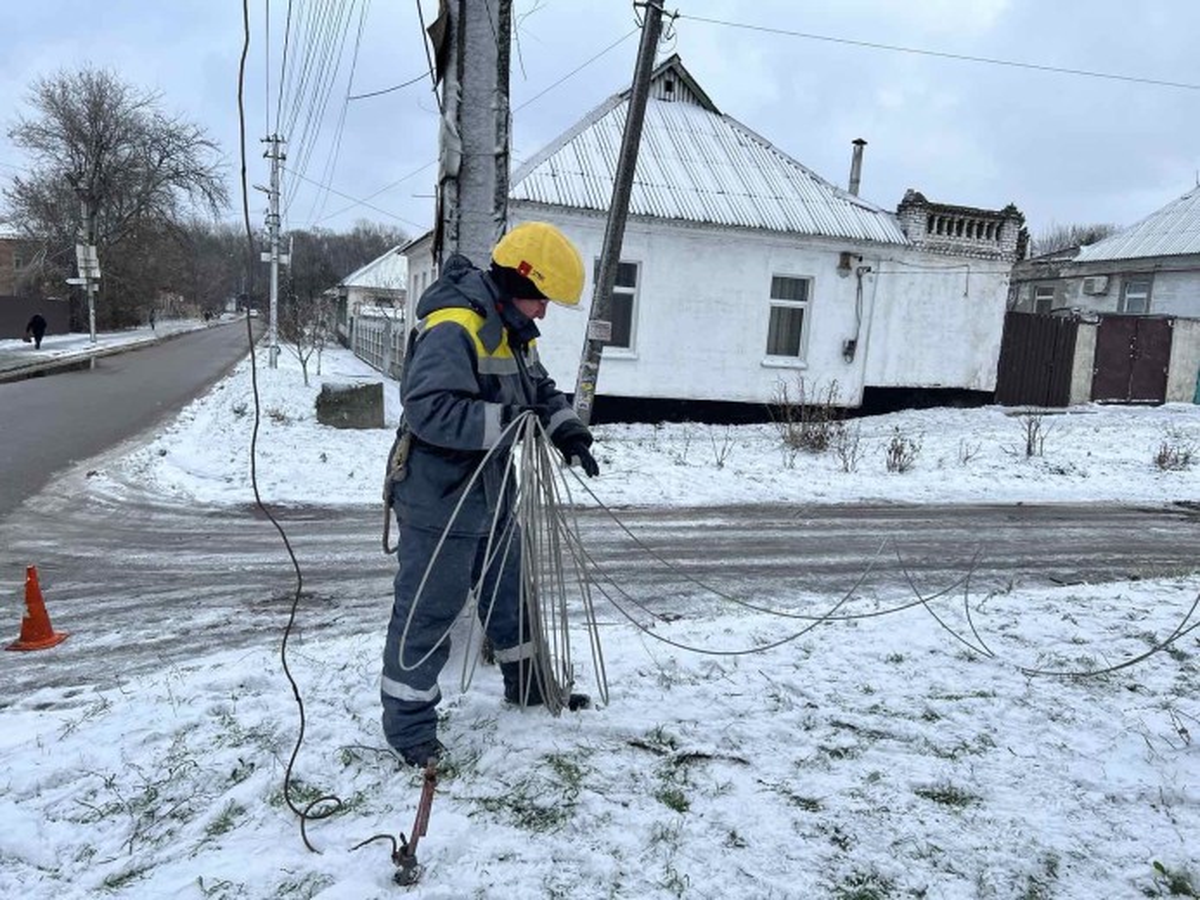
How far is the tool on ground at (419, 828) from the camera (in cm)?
226.2
